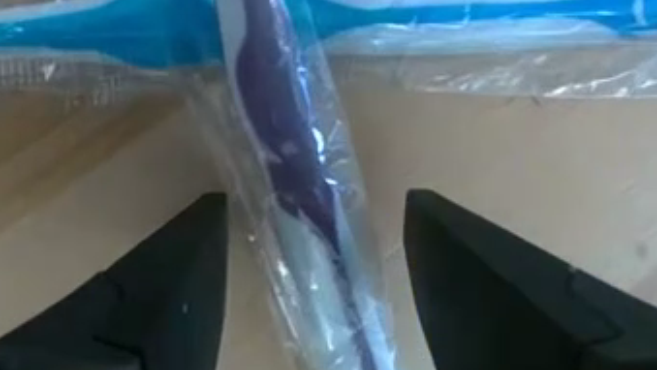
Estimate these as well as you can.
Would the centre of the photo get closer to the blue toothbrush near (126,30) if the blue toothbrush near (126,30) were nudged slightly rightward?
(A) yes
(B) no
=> A
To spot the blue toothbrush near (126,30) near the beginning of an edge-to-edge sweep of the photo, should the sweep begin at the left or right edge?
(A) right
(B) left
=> B
